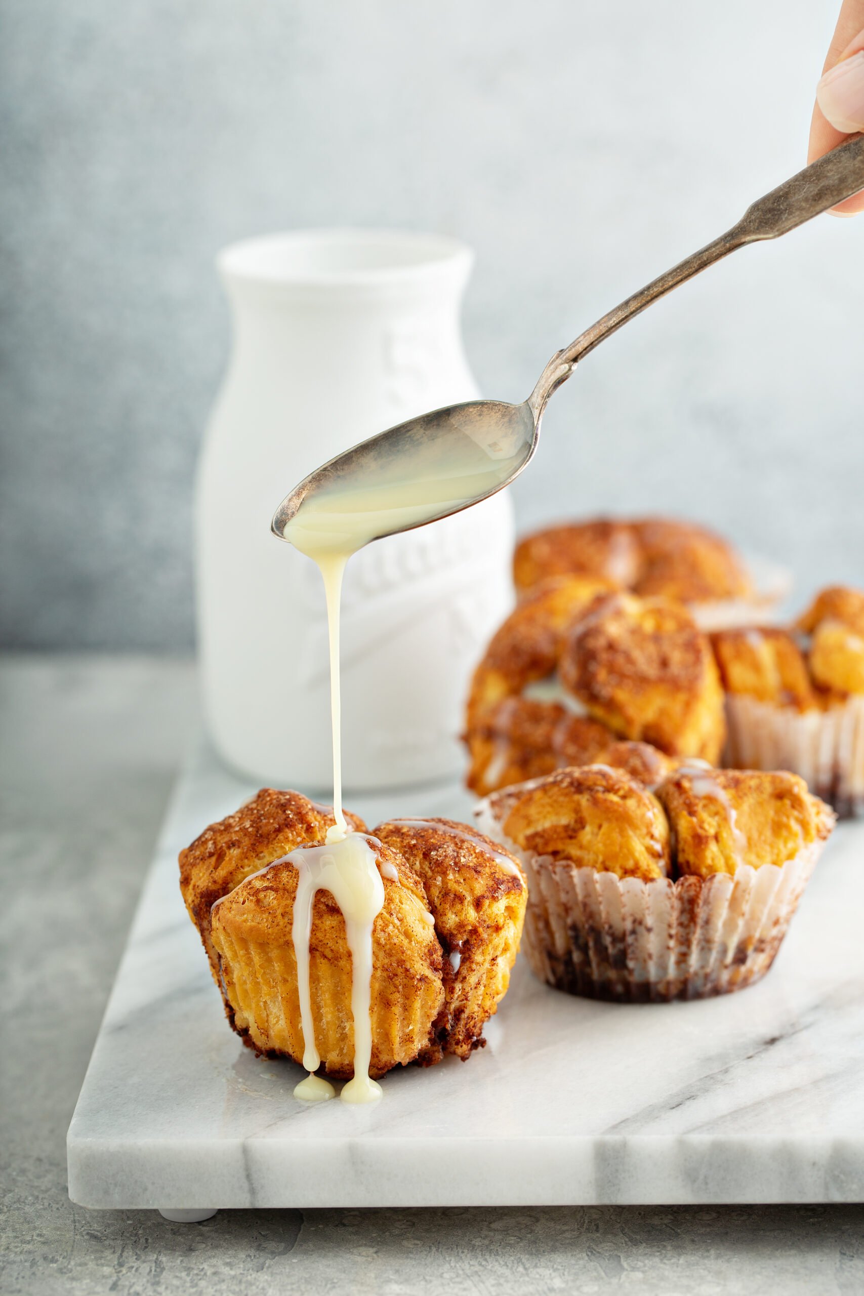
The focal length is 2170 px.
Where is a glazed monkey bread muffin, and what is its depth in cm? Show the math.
Position in the image: (658, 876)
Opposite edges: (529, 884), (811, 868)
Size in the image = √((811 − 529)² + (884 − 868)²) = 282 px
Real size ≈ 6.0 cm
Distance = focal length × real size ÷ size in the image = 2170 × 6.0 ÷ 282 = 46.2 cm
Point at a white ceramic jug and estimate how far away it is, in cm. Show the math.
Position in the image: (399, 589)
Opposite edges: (337, 231), (348, 787)
Size in the image = √((348 − 337)² + (787 − 231)²) = 556 px
Real size ≈ 14.7 cm
Distance = focal length × real size ÷ size in the image = 2170 × 14.7 ÷ 556 = 57.4 cm
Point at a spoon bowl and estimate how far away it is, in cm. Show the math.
Position in the image: (413, 473)
Opposite edges: (271, 528), (538, 424)
Size in the image = √((538 − 271)² + (528 − 424)²) = 287 px
Real size ≈ 5.9 cm
Distance = focal length × real size ÷ size in the image = 2170 × 5.9 ÷ 287 = 44.6 cm
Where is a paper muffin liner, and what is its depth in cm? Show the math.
Position in the image: (653, 926)
Opposite edges: (526, 926), (788, 926)
Size in the image = 788 − 526 = 262 px
Real size ≈ 5.5 cm
Distance = focal length × real size ÷ size in the image = 2170 × 5.5 ÷ 262 = 45.6 cm
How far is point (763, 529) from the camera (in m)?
0.767
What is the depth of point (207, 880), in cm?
43.5
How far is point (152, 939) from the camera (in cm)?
49.8
